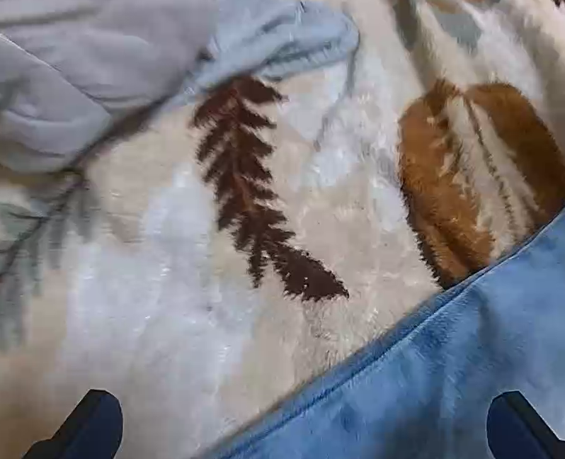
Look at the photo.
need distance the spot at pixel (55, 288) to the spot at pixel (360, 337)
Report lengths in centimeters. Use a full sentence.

The straight-line distance between the spot at pixel (55, 288) and the spot at pixel (360, 337) is 13.0 cm.

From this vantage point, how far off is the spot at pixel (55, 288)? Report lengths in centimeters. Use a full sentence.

Measured from the camera, the spot at pixel (55, 288) is 17.0 cm away.

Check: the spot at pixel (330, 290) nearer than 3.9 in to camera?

No

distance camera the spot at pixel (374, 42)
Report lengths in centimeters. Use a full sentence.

In camera coordinates, the spot at pixel (374, 42) has a depth of 24.8 cm.

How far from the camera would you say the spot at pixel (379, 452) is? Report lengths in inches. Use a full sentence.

The distance from the camera to the spot at pixel (379, 452) is 4.9 in.

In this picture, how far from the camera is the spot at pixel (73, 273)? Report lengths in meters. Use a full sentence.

The camera sees the spot at pixel (73, 273) at a depth of 0.174 m.

